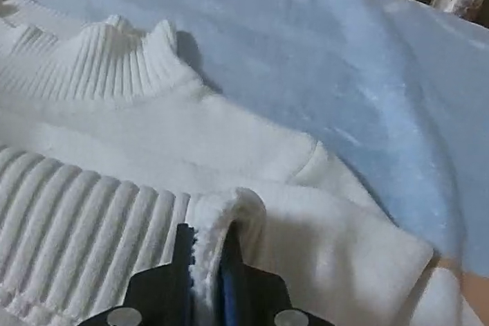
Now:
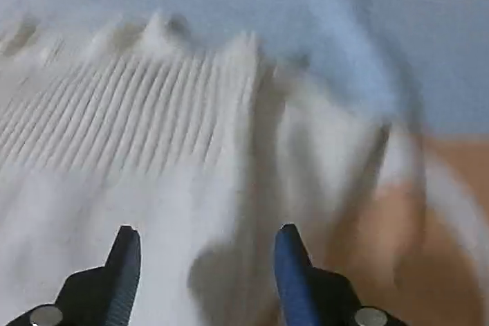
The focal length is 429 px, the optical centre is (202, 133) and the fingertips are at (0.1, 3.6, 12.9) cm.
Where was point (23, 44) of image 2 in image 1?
out of view
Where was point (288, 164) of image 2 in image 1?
[330, 284]
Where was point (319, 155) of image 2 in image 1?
[360, 280]
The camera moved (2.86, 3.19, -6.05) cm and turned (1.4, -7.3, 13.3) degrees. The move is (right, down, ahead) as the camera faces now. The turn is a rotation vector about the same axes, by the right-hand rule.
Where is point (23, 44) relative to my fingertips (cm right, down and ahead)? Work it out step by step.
Match in image 1: out of view, so can't triangulate
Estimated depth ≈ 31.8 cm
Right of the camera ≈ -14.4 cm
Down from the camera ≈ -7.1 cm
From the fingertips = (right, down, depth) - fingertips = (-14.4, -7.1, 31.8) - (0.1, 3.6, 12.9) = (-14.5, -10.7, 18.9) cm
Between the fingers? no
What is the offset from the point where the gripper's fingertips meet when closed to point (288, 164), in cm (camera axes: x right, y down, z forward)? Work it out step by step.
Match in image 1: (330, 284)
Lens distortion: large, but it mostly cancels out here
Without the rotation = (330, 284) rotated by (-1.4, 7.3, -13.3) degrees = (428, 262)
Shift in x = 428 - 288 = 140 px
Pixels from centre = 428 - 202 = 226 px
Depth = (focal length × move right - pixels from centre × move ahead) / shift = (429 × 2.86 - 226 × (-6.05)) / 140 = (1226.94 - (-1367.3)) / 140 = 2594.24 / 140 = 18.5 cm
Right of the camera = (x - centre x) × depth / focal length = (288 - 202) × 18.5 / 429 = 3.7 cm
Down from the camera = (y - centre y) × depth / focal length = (164 - 133) × 18.5 / 429 = 1.3 cm
From the fingertips = (right, down, depth) - fingertips = (3.7, 1.3, 18.5) - (0.1, 3.6, 12.9) = (3.6, -2.3, 5.6) cm
Between the fingers? no
